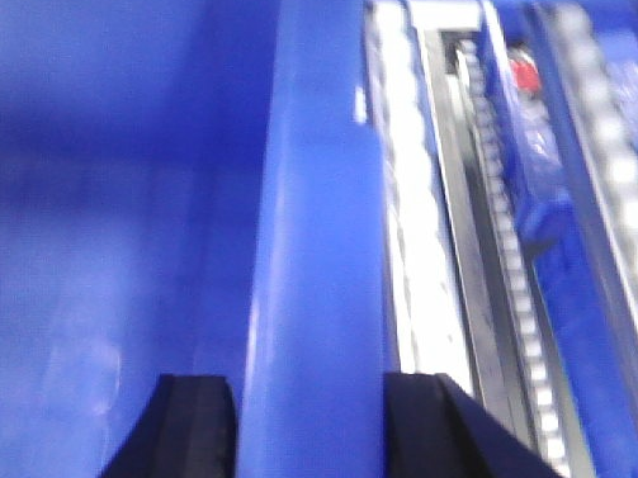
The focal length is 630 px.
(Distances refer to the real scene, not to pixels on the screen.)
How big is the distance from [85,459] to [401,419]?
0.19m

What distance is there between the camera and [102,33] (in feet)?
0.74

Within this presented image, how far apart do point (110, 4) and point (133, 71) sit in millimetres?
34

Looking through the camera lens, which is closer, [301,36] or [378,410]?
[378,410]

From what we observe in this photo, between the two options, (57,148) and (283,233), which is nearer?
(283,233)

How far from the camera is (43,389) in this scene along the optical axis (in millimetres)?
257

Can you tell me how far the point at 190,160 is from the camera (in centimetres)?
29.8

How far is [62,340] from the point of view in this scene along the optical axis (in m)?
0.27

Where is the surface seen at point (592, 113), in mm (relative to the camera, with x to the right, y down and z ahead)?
(207, -95, 490)

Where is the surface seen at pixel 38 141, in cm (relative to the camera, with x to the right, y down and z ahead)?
(-13.0, -4.5, 28.9)

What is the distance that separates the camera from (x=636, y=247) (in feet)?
1.42

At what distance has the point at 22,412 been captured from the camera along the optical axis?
253mm

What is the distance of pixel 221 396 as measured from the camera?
0.344ft

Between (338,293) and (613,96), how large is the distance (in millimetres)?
473

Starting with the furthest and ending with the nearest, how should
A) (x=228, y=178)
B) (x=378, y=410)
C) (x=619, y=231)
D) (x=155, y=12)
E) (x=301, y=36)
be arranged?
(x=619, y=231) > (x=228, y=178) > (x=155, y=12) > (x=301, y=36) > (x=378, y=410)

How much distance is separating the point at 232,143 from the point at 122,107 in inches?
2.01

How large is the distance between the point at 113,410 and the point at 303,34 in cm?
17.5

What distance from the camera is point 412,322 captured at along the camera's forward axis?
0.41 meters

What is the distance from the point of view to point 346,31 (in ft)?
0.52

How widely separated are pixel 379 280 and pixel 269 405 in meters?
0.03

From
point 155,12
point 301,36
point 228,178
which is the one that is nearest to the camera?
point 301,36

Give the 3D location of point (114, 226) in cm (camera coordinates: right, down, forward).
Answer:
(-9.4, -0.6, 28.8)

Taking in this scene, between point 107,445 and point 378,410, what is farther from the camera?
point 107,445
